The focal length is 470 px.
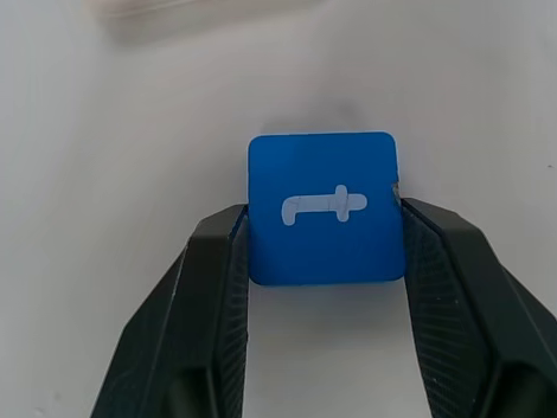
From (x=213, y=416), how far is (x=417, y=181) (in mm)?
76

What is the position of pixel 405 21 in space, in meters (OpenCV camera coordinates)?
(0.035, -0.052, 0.124)

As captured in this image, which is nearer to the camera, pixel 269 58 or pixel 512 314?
pixel 512 314

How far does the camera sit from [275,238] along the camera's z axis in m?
0.093

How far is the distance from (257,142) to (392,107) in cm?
4.4

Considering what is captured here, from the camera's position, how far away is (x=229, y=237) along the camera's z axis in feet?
0.252

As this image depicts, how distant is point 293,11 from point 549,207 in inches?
3.29

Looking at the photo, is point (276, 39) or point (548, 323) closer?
point (548, 323)

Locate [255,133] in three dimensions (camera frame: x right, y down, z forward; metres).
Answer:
(-0.006, -0.019, 0.119)

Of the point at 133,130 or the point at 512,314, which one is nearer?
the point at 512,314

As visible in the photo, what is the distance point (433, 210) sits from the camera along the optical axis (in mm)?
86

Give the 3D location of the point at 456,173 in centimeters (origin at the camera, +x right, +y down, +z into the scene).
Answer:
(4.6, -0.9, 11.7)

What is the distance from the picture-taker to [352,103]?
0.394 feet

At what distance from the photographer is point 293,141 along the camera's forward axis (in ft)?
0.314

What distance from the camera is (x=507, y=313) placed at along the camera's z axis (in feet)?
0.203

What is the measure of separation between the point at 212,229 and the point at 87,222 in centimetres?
5.0

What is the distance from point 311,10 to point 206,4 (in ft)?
0.090

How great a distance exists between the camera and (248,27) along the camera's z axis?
0.392 feet

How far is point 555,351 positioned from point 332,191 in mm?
48

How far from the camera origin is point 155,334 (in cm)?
6.5

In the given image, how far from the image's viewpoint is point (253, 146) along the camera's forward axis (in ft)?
0.315
